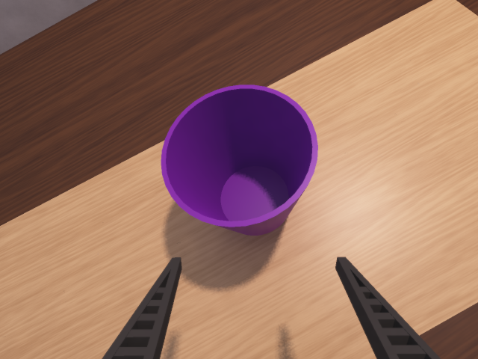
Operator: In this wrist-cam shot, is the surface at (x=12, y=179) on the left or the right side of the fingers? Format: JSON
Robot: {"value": "left"}
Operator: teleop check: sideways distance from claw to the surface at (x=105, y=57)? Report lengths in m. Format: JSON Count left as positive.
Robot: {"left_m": 0.16}
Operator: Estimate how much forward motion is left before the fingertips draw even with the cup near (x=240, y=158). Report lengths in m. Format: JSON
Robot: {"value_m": 0.13}
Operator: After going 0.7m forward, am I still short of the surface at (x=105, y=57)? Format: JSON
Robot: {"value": false}
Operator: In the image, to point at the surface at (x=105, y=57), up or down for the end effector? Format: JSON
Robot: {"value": "up"}
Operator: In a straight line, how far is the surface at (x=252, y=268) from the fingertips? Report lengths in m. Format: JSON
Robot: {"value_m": 0.11}
